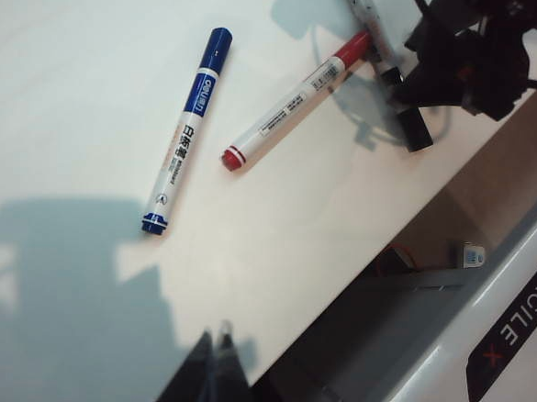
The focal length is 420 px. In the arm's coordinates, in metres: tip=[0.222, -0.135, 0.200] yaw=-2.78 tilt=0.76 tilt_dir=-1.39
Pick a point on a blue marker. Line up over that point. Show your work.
Blue marker: at (154, 222)
Going straight down, the gripper lands at: (192, 306)
Gap right in the image: about -0.025 m
Gap up in the image: about 0.049 m
Image right, in the arm's axes = (cos(yaw), sin(yaw)) = (cos(-2.78), sin(-2.78)) = (-0.935, -0.354)
Image up, in the arm's axes = (-sin(yaw), cos(yaw)) = (0.354, -0.935)
Move = gap right * image right + gap up * image up = -0.025 * (-0.935, -0.354) + 0.049 * (0.354, -0.935) = (0.041, -0.037) m
Goal = tip + move = (0.222, -0.135) + (0.041, -0.037) = (0.263, -0.172) m
Length of the move = sqrt(0.041^2 + (-0.037)^2) = 0.055 m
Lined up before moving (within 0.02 m)? 0.055 >= 0.02, so no
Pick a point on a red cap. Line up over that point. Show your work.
Red cap: at (352, 50)
Going straight down, the gripper lands at: (192, 306)
Gap right in the image: about 0.106 m
Gap up in the image: about 0.182 m
Image right, in the arm's axes = (cos(yaw), sin(yaw)) = (cos(-2.78), sin(-2.78)) = (-0.935, -0.354)
Image up, in the arm's axes = (-sin(yaw), cos(yaw)) = (0.354, -0.935)
Move = gap right * image right + gap up * image up = 0.106 * (-0.935, -0.354) + 0.182 * (0.354, -0.935) = (-0.035, -0.208) m
Goal = tip + move = (0.222, -0.135) + (-0.035, -0.208) = (0.187, -0.343) m
Length of the move = sqrt((-0.035)^2 + (-0.208)^2) = 0.211 m
Lined up before moving (within 0.02 m)? 0.211 >= 0.02, so no
